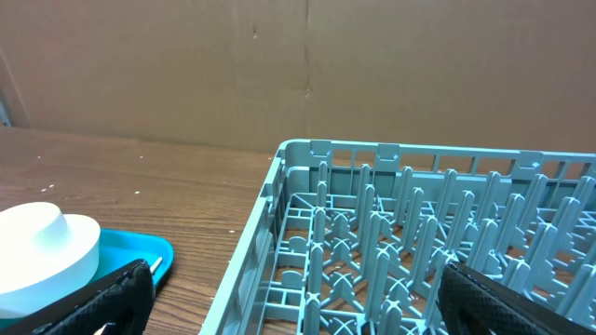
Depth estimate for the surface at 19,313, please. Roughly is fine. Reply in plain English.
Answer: The depth is 26 cm.
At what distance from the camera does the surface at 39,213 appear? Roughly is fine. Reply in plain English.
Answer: Close to 29 cm.
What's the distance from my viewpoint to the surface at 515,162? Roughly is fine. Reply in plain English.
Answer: The surface at 515,162 sits about 41 cm away.
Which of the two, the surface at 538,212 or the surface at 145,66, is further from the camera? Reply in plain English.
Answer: It would be the surface at 145,66.
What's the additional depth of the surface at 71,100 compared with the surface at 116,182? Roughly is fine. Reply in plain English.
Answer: It's 22 cm farther away.
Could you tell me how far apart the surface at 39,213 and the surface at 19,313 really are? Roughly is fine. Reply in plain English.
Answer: It comes to 9 cm.
